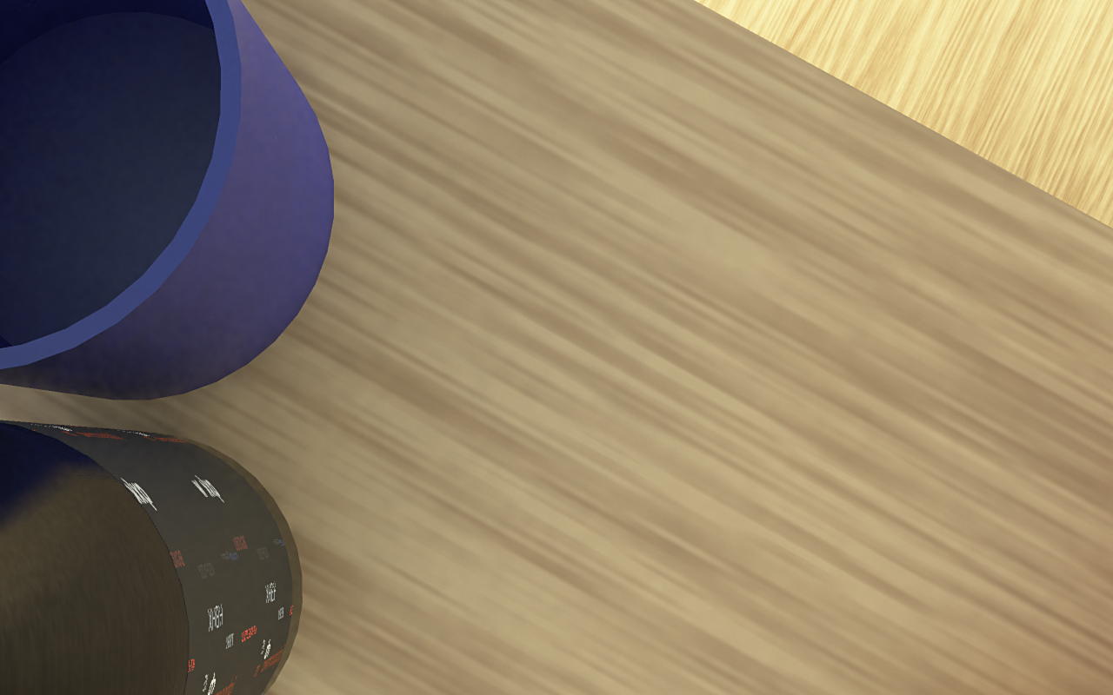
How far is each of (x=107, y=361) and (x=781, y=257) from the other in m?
0.149

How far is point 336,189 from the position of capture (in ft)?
1.280

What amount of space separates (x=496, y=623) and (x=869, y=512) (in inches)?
3.13

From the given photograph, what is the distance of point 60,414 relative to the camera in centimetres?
38.7

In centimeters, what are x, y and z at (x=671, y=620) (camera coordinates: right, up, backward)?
(2.3, -5.6, -38.5)

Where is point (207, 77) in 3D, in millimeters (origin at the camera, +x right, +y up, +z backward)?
(-72, 55, -388)

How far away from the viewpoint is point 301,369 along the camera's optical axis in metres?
0.388

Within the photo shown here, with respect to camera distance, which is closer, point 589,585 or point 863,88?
point 589,585

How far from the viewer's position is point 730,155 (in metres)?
0.391

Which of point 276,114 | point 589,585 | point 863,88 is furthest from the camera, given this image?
point 863,88

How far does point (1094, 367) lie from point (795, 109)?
8.1 centimetres

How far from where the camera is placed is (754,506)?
38.6cm

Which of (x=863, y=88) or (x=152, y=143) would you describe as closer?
(x=152, y=143)

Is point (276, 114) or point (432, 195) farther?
point (432, 195)

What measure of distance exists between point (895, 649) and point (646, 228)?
3.92 inches

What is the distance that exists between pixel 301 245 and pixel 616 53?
0.268 ft

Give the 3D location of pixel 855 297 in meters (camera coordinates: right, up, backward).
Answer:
(0.061, 0.010, -0.389)

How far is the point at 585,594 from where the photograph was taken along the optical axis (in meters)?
0.385

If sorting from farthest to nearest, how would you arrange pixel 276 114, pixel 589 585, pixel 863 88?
pixel 863 88, pixel 589 585, pixel 276 114

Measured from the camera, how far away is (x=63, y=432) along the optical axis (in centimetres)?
28.3

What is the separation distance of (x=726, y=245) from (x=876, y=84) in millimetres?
537

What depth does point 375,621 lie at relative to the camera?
1.262 feet

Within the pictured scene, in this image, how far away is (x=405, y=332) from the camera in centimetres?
38.8
